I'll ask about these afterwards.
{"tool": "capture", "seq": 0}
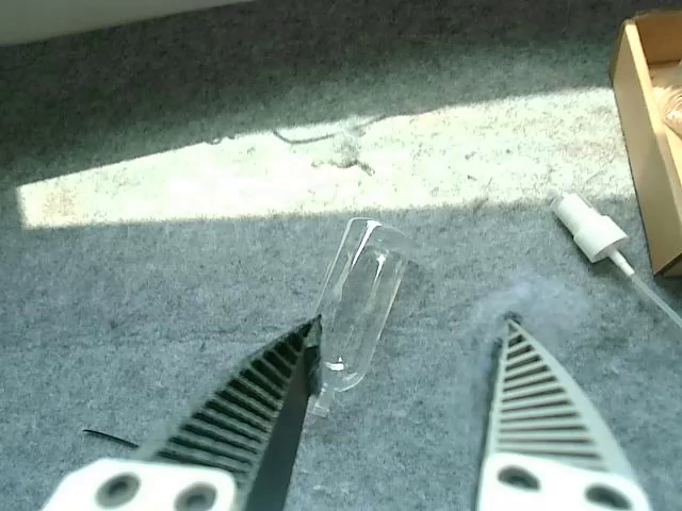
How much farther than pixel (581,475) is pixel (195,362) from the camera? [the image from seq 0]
234 millimeters.
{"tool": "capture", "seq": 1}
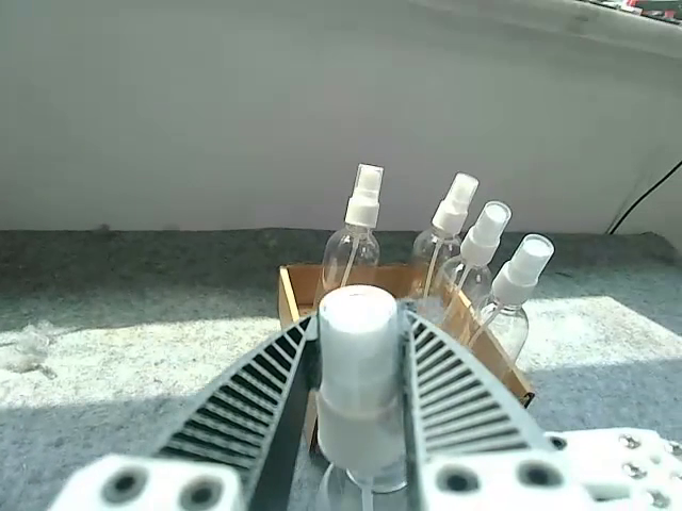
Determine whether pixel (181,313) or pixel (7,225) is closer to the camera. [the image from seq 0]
Pixel (181,313).
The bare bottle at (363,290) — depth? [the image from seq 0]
299 millimeters.
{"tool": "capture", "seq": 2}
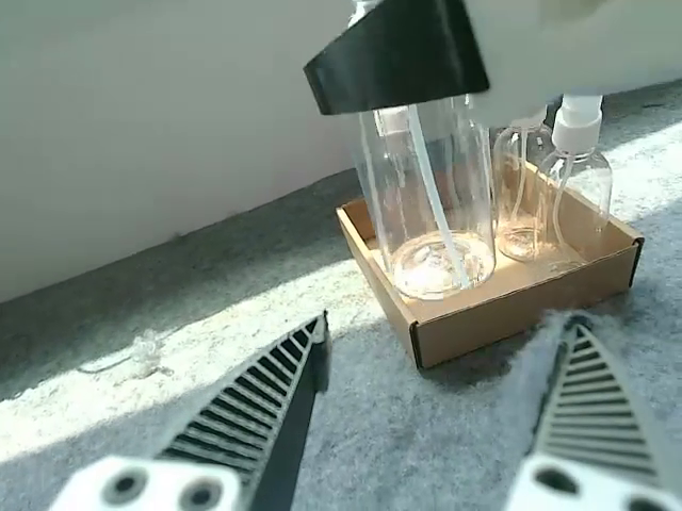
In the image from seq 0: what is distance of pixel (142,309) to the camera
329 millimeters.
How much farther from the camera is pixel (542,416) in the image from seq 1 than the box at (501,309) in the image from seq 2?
87 millimeters.
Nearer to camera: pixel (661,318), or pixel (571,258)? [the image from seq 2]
Pixel (661,318).
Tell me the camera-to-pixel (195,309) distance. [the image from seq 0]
320 millimeters.
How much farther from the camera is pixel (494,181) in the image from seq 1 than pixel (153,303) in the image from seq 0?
255 millimeters.
